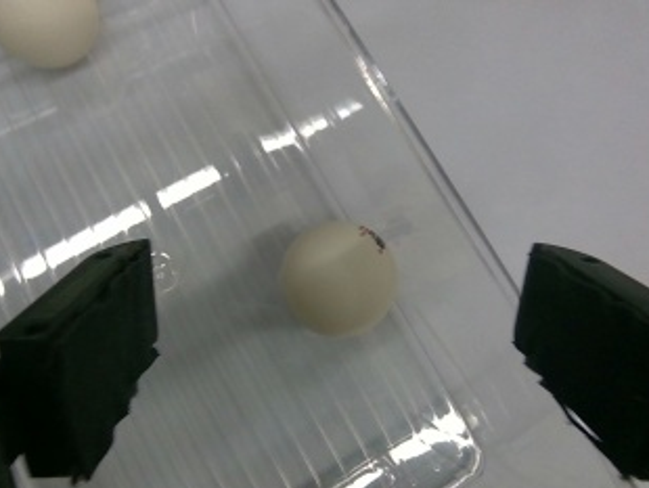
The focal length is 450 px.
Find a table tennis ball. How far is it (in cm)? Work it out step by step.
Position in the image: (340, 269)
Endpoints: (281, 278), (396, 278)
Span in the image = 396 − 281 = 115 px
Real span ≈ 4.0 cm
Depth = focal length × real span / span in the image = 450 × 4.0 / 115 = 15.7 cm
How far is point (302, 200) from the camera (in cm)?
18.6
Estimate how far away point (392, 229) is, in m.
0.187
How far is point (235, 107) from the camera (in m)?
0.191
